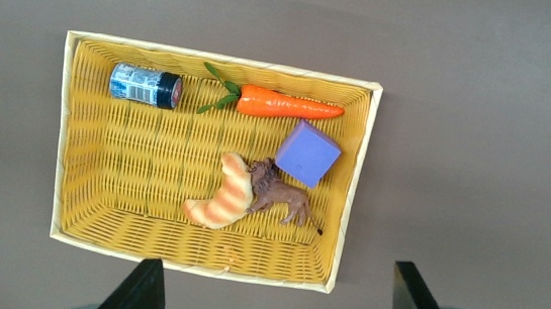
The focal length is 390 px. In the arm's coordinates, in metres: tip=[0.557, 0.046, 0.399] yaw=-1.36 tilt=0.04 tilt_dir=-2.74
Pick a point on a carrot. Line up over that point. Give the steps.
Carrot: pixel (260, 101)
Spot straight below the gripper: (295, 133)
Gap right in the image ≈ -0.047 m
Gap up in the image ≈ 0.040 m
Image right, in the arm's axes = (cos(yaw), sin(yaw)) = (cos(-1.36), sin(-1.36)) = (0.209, -0.978)
Image up, in the arm's axes = (-sin(yaw), cos(yaw)) = (0.978, 0.209)
Move = gap right × image right + gap up × image up = -0.047 × (0.209, -0.978) + 0.040 × (0.978, 0.209) = (0.029, 0.054) m
Target = tip + move = (0.557, 0.046) + (0.029, 0.054) = (0.586, 0.100) m
Length of the move = √(0.029² + 0.054²) = 0.061 m
Lined up already (within 0.02 m)? 0.061 ≥ 0.02, so no
